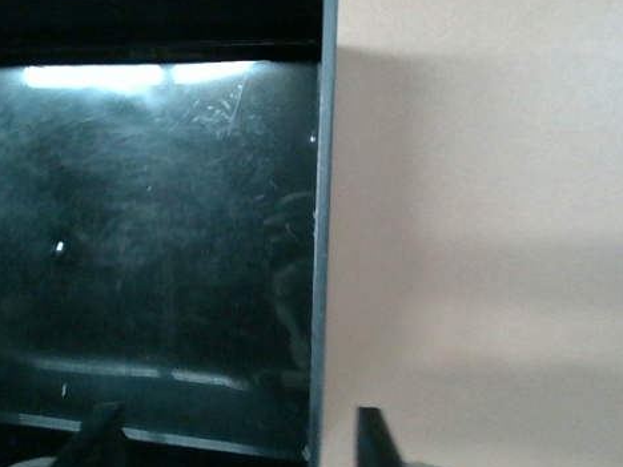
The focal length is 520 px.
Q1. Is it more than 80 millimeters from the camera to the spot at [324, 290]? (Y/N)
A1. Y

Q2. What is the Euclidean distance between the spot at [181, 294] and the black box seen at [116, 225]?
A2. 51 millimeters

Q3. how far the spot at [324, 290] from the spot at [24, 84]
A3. 209 millimeters

